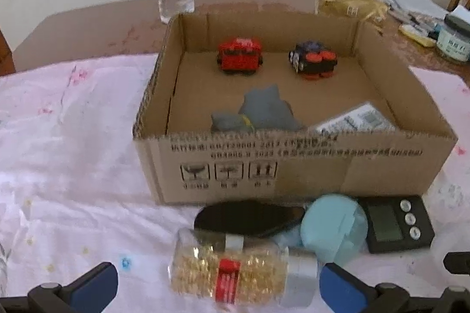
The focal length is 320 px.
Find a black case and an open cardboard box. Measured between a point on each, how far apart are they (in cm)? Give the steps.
Black case: at (244, 219), depth ~ 24.2 cm
Open cardboard box: at (291, 168), depth ~ 22.5 cm
Difference in the image plane ~ 5.0 cm
Depth difference = 24.2 - 22.5 = 1.7 cm
Total distance = sqrt(difference in the image plane**2 + depth difference**2) = sqrt(5.0**2 + 1.7**2) = 5.3 cm
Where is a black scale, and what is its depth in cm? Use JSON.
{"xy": [395, 224], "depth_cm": 23.9}
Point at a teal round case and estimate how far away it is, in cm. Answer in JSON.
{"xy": [335, 232], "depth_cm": 22.1}
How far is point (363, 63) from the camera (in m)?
0.369
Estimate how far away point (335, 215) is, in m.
0.230
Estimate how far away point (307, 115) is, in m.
0.313
